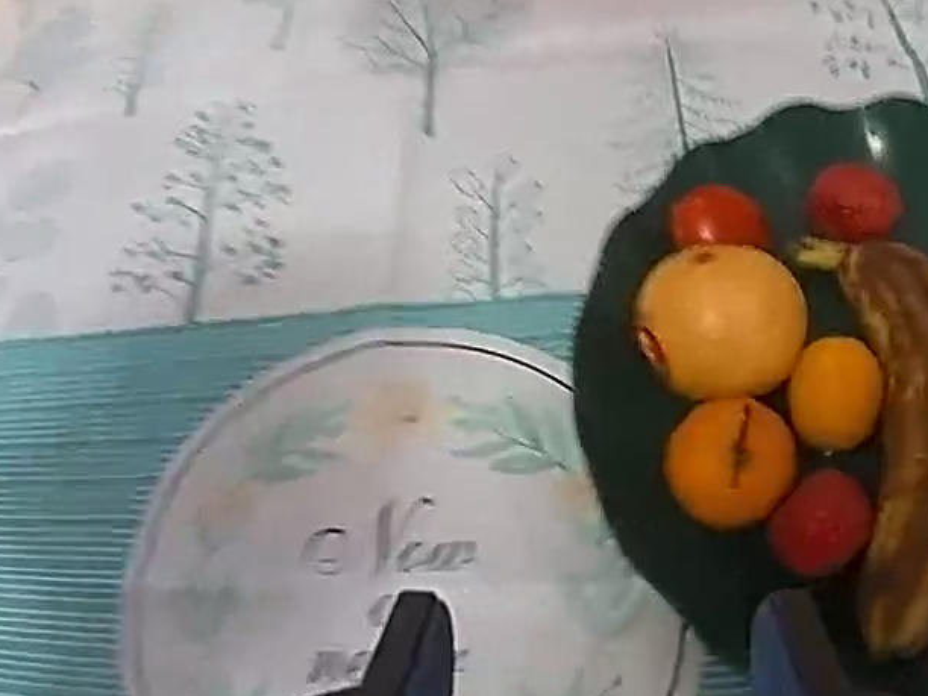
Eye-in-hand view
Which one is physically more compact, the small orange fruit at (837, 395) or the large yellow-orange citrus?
The small orange fruit.

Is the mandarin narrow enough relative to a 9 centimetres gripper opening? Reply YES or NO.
YES.

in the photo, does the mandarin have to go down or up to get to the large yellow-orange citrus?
Up.

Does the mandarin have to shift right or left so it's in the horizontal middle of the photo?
Left.

